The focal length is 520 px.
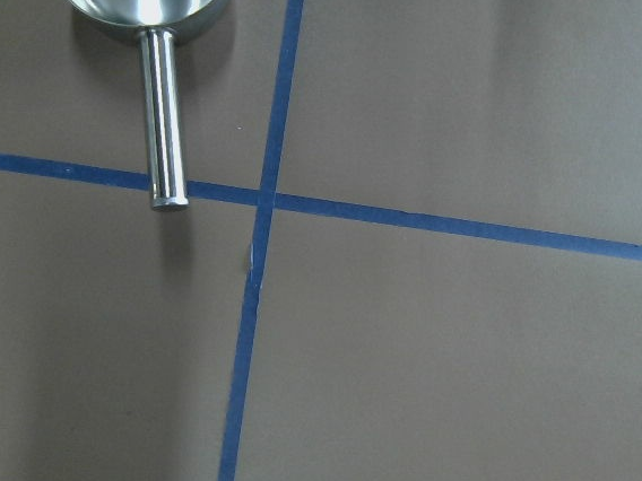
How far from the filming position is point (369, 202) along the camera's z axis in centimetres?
32.6

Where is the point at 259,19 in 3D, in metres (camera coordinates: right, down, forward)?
(-0.038, -0.137, 0.321)

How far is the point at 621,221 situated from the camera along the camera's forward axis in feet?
1.119

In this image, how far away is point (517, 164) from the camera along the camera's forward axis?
1.099 feet

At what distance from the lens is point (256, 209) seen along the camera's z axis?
12.60 inches

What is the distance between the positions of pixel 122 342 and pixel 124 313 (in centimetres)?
1.7

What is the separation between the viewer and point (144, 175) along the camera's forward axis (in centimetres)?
31.4

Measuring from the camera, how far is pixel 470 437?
330mm

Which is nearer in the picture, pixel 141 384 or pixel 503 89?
pixel 141 384

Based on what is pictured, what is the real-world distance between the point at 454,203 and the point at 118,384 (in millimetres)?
233

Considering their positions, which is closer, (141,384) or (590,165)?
(141,384)

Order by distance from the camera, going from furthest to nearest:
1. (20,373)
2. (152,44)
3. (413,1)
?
(413,1) → (20,373) → (152,44)

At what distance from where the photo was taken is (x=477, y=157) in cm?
33.3

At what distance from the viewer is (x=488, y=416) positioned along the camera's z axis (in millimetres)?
332

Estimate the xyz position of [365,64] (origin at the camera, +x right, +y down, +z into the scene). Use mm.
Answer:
(28, -111, 327)

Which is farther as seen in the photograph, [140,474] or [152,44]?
[140,474]

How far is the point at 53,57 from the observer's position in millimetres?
310

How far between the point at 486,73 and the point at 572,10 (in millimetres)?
75

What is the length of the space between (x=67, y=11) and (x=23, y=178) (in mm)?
103

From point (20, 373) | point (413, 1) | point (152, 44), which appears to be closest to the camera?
point (152, 44)

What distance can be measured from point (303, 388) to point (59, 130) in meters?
0.213

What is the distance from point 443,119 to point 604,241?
0.133 meters

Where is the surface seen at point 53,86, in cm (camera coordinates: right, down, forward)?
(-15.9, -9.2, 31.0)
